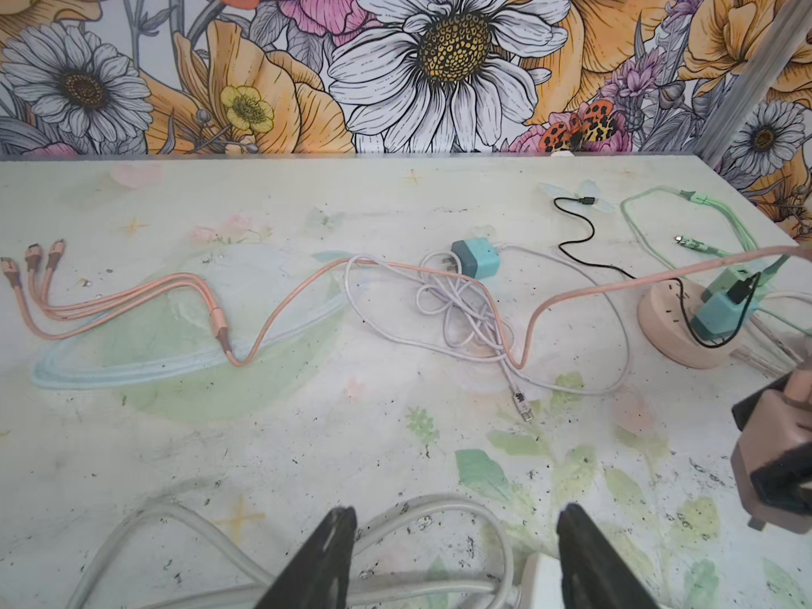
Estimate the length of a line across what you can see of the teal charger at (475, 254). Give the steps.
True size ~ 4.6 cm
Edge pixels: (471, 239), (482, 279)
Size in the image = sqrt((482 - 471)**2 + (279 - 239)**2) = 41 px
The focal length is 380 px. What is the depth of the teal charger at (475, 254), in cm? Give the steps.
Depth = focal length * true size / size in the image = 380 * 4.6 / 41 = 42.6 cm
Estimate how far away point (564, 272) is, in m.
0.469
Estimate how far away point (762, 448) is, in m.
0.179
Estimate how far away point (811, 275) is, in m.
0.551
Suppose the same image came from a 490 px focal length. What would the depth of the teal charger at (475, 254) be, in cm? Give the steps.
Depth = focal length * true size / size in the image = 490 * 4.6 / 41 = 55.0 cm
